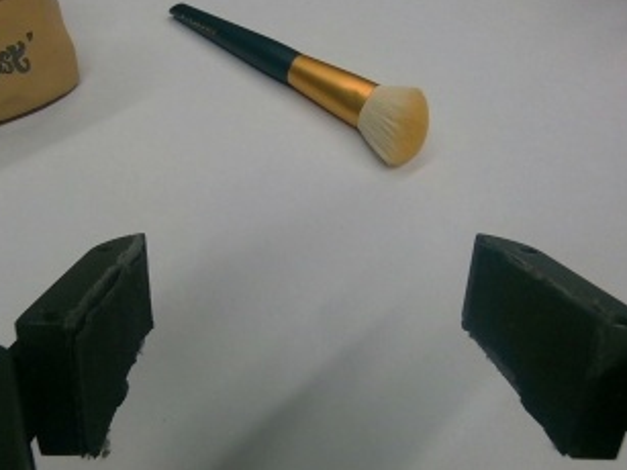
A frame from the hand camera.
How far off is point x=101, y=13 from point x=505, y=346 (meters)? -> Roughly 0.296 meters
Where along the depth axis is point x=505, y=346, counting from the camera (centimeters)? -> Roughly 9.1 centimeters
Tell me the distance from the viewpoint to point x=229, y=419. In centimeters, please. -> Roughly 14.8 centimeters
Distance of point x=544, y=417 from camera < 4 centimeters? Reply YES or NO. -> NO
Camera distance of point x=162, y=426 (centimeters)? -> Roughly 14.4 centimeters
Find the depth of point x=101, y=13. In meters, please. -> Roughly 0.268 meters
